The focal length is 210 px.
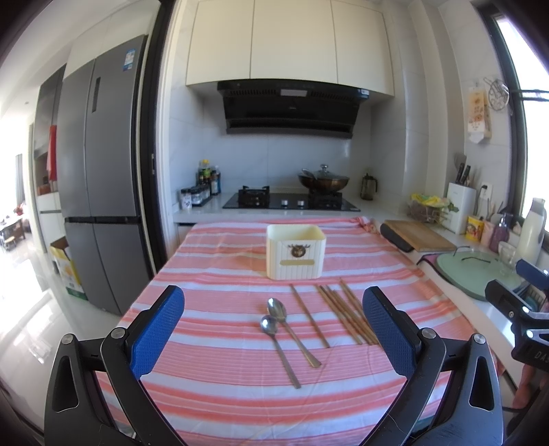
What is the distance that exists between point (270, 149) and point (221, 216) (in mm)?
722

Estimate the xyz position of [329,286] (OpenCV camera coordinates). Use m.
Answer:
(0.157, 0.164, 0.553)

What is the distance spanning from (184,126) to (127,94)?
1.334 ft

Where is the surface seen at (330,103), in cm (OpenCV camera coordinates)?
(37.4, -80.0, 116.6)

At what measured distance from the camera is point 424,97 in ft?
2.787

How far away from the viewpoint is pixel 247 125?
1300 mm

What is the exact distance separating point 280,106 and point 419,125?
87.2 centimetres

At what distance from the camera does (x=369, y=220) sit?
986 mm

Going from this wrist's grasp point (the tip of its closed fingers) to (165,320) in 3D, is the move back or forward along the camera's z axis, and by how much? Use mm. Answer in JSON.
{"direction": "back", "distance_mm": 46}

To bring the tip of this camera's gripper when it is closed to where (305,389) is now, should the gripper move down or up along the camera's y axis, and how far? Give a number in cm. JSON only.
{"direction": "down", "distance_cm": 22.8}

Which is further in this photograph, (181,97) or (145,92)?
(181,97)

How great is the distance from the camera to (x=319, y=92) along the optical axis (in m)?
1.029

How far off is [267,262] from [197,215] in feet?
1.886

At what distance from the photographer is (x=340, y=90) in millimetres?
986

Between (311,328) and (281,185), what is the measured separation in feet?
4.088

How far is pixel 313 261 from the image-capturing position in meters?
0.573

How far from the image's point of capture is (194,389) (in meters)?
0.254

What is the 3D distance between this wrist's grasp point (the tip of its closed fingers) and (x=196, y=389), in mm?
289

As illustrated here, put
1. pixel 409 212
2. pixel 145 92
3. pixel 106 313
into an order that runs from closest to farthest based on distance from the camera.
pixel 145 92 → pixel 409 212 → pixel 106 313

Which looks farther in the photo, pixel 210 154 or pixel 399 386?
pixel 210 154

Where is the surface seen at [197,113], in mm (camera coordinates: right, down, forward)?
(-511, -775, 1228)

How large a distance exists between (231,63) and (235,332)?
126.9 centimetres

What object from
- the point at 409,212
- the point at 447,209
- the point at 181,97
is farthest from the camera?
the point at 409,212

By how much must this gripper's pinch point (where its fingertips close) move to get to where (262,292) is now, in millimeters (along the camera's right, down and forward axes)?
(-26, 135, 399)

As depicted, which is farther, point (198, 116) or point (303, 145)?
point (303, 145)

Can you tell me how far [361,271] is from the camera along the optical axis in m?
0.621

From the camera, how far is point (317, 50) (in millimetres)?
890
